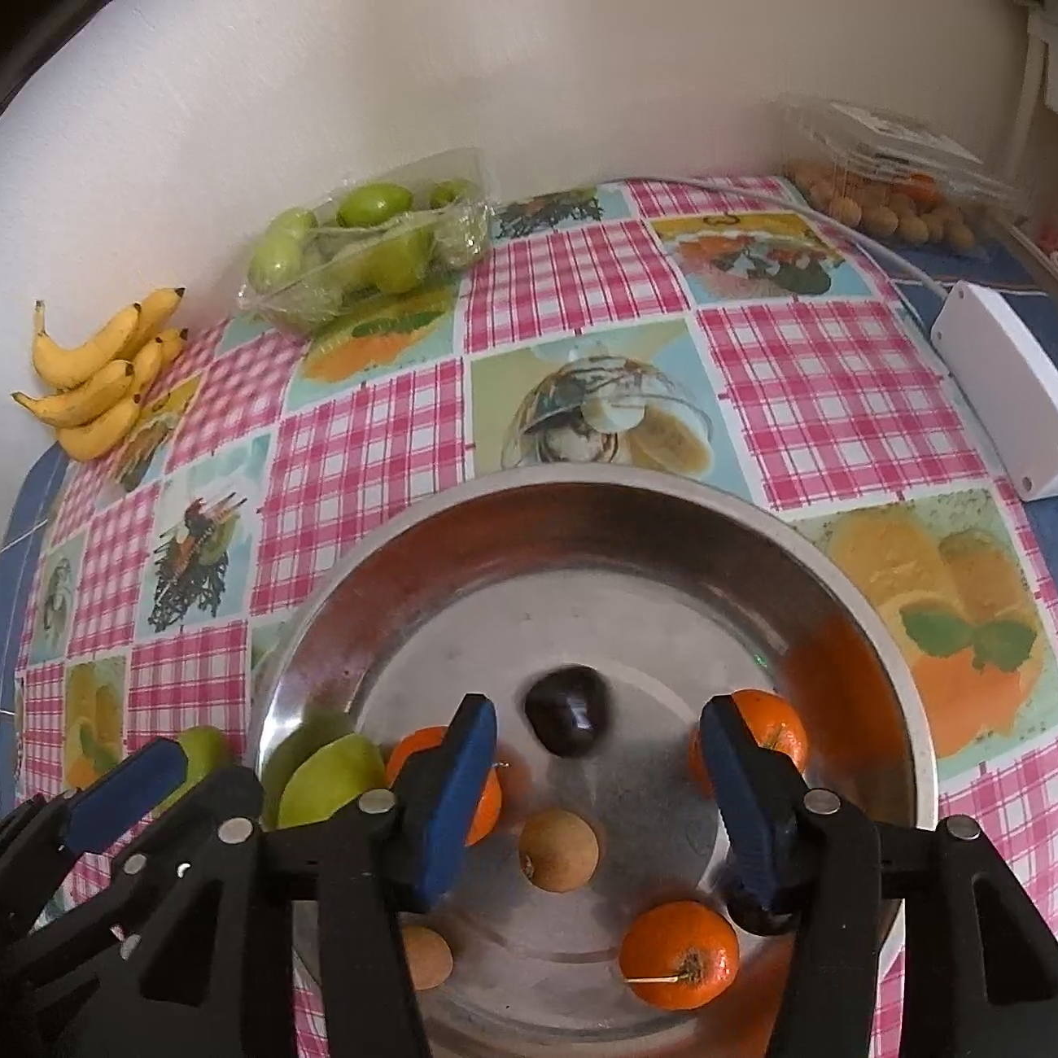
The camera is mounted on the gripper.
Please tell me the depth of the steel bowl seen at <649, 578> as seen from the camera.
17.9cm
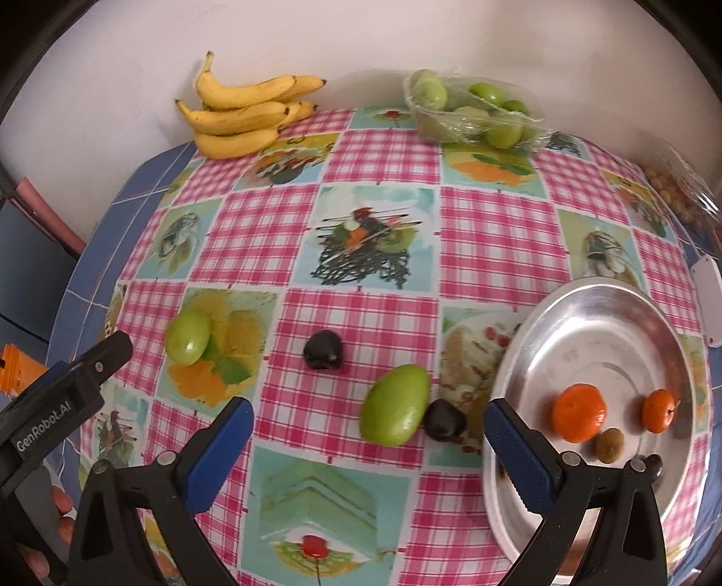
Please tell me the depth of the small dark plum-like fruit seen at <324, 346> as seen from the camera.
17.8cm
